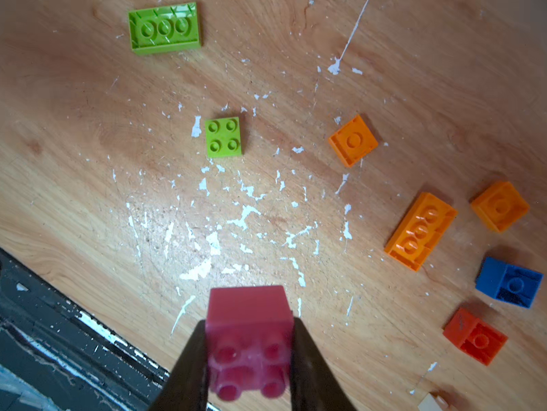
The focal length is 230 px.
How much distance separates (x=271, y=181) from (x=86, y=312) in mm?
253

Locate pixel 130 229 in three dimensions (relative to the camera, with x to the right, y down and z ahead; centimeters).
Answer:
(-15.4, 2.4, 23.1)

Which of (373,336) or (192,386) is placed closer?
(192,386)

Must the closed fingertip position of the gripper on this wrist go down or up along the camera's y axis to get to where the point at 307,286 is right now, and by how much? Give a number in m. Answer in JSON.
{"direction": "down", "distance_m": 0.030}

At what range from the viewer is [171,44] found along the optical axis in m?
0.198

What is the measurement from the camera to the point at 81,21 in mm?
203

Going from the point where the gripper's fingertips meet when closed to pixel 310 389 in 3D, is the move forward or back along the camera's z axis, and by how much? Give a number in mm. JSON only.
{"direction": "back", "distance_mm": 30}

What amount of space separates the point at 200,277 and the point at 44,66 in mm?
258

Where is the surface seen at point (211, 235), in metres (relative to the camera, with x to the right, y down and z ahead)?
(-0.067, 0.029, 0.236)

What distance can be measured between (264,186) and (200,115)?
91 mm

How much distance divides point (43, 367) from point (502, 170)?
52.9 centimetres

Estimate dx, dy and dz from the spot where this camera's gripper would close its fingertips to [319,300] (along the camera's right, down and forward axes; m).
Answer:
(0.056, 0.043, 0.153)

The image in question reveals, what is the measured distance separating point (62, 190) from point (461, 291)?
42.6 cm

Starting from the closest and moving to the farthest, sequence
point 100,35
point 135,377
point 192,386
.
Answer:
point 192,386
point 100,35
point 135,377

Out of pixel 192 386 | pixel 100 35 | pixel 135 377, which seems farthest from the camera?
pixel 135 377

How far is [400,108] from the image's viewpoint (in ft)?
0.745

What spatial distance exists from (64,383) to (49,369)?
2.3 cm

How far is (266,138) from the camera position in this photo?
0.225m

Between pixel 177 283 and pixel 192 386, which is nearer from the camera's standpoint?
pixel 192 386

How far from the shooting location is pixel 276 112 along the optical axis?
22.3cm

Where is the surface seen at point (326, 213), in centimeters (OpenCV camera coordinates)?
(5.1, 0.7, 23.7)

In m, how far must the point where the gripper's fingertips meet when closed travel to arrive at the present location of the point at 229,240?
0.147

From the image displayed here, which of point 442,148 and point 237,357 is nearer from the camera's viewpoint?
point 237,357

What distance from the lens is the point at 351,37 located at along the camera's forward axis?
217 mm

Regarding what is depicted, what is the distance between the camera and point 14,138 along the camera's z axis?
0.702ft

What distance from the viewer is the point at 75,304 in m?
0.243

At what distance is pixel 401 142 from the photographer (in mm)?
231
